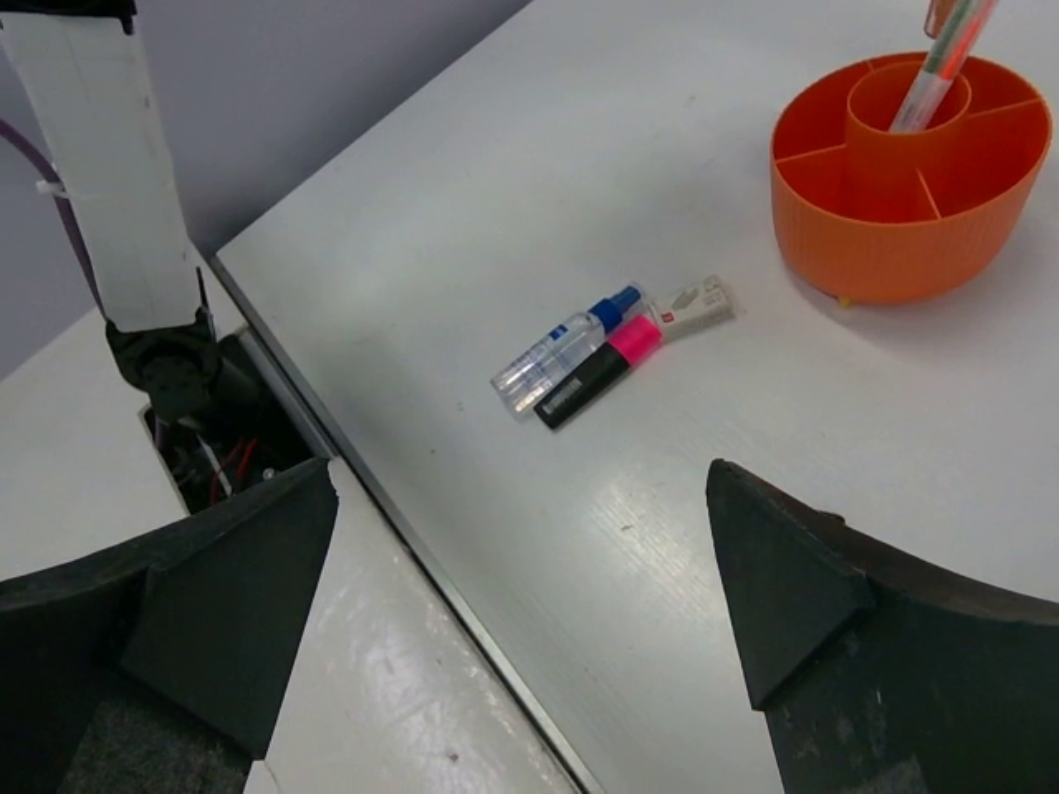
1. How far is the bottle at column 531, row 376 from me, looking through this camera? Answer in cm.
46.8 cm
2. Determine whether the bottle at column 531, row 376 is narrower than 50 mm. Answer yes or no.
Yes
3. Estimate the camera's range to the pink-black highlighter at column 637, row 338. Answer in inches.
18.3 in
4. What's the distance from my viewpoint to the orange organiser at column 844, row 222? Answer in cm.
36.3 cm
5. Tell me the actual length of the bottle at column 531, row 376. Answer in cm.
12.9 cm
